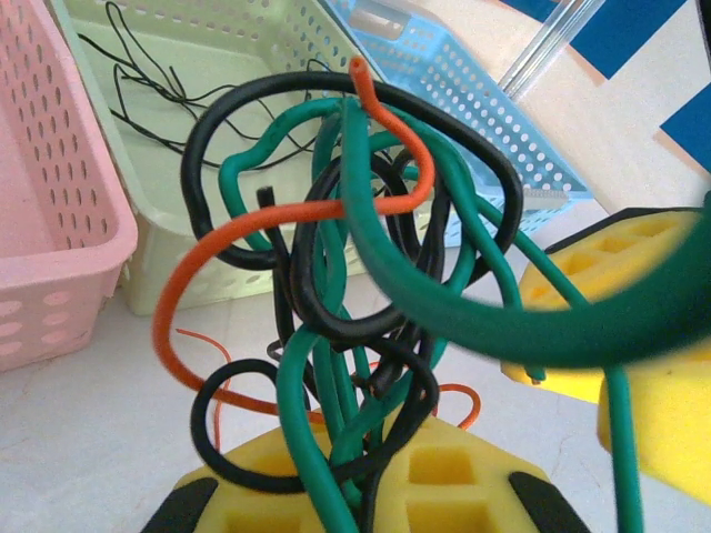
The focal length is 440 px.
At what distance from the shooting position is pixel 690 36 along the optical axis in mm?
606

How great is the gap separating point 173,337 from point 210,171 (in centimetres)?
13.0

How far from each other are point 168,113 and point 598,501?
1.325 feet

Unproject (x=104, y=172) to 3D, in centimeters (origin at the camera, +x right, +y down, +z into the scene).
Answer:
(-9.2, -3.4, 15.8)

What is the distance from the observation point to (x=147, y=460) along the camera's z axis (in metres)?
0.18

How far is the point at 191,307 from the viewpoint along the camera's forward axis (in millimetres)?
233

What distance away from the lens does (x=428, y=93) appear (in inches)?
22.00

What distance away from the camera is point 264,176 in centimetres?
32.7

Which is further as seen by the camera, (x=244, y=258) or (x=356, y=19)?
(x=356, y=19)

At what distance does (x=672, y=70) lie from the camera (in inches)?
24.53

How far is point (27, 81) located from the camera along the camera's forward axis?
0.21 m

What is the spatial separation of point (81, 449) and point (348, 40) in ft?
1.09

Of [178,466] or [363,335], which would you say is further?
[178,466]

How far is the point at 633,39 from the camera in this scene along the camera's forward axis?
2.151 ft

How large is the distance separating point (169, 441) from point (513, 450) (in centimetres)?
21.2

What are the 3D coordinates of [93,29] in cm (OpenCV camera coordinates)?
(-20.0, -18.0, 32.9)

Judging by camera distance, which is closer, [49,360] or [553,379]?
[553,379]
